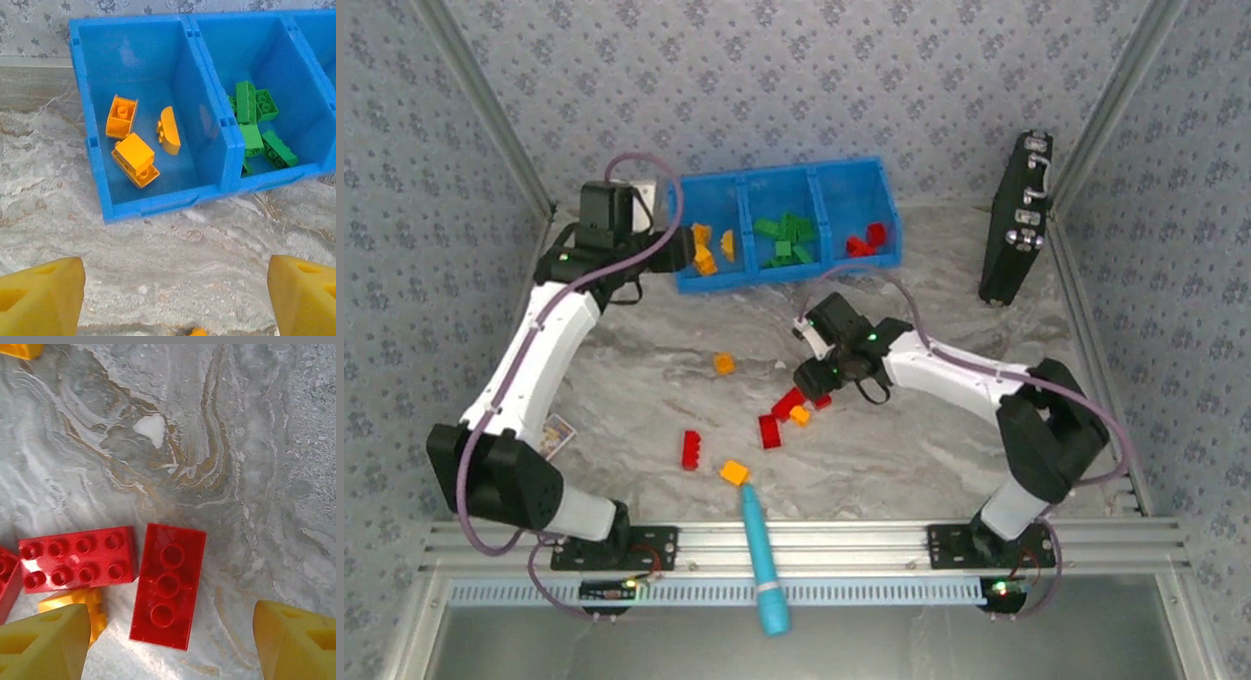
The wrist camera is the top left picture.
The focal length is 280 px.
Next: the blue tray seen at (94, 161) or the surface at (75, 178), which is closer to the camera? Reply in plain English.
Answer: In the comparison between the blue tray seen at (94, 161) and the surface at (75, 178), the closer to the camera is the blue tray seen at (94, 161).
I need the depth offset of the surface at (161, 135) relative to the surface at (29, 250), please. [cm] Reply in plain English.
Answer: The depth of the surface at (161, 135) exceeds that of the surface at (29, 250) by 5.3 cm.
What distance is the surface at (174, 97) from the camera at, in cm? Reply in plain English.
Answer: The camera is separated from the surface at (174, 97) by 44.0 cm.
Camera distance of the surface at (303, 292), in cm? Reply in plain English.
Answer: The surface at (303, 292) has a depth from the camera of 6.8 cm.
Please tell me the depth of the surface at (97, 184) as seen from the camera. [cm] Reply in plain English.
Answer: The surface at (97, 184) lies at roughly 27.2 cm from the camera.
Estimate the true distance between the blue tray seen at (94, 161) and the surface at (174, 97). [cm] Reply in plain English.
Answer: A straight line from the blue tray seen at (94, 161) to the surface at (174, 97) would be 21.9 cm long.
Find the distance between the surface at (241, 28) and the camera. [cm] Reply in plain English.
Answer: Along the camera's viewing axis, the surface at (241, 28) is 39.7 cm out.
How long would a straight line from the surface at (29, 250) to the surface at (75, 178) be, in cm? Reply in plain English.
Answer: distance from the surface at (29, 250) to the surface at (75, 178) is roughly 10.5 cm
